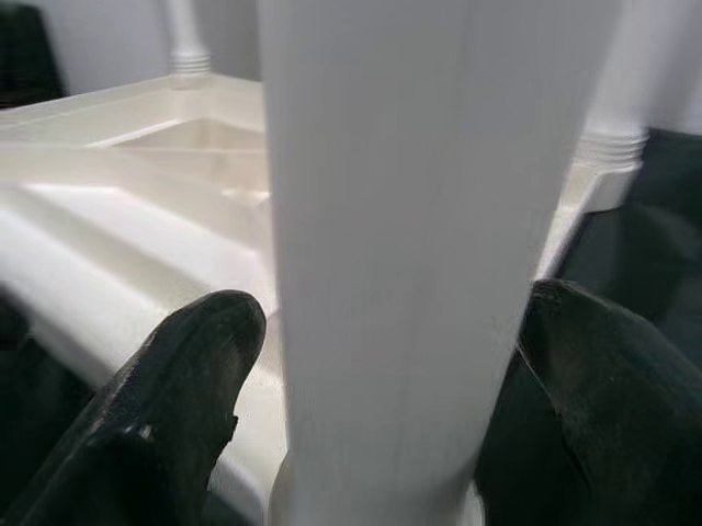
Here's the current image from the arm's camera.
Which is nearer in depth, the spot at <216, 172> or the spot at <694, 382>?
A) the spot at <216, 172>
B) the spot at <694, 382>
B
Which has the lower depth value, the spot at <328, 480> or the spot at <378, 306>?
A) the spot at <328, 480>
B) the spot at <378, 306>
B
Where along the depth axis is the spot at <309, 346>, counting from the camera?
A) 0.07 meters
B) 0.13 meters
A
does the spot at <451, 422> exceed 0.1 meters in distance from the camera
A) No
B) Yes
A
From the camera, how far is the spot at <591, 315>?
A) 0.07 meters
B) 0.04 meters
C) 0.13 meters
A
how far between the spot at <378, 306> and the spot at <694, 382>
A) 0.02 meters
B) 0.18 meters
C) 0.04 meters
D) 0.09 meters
C
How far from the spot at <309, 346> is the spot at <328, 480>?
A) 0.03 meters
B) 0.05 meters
A
